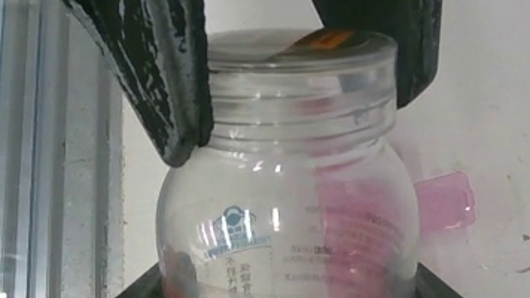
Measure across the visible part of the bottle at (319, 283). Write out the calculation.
Physical size ≈ 4.7 cm
Opposite edges: (164, 283), (413, 283)
Size in the image = 413 − 164 = 249 px
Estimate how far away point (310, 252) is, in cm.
9.6
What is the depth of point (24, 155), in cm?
37.5
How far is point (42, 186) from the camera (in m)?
0.37
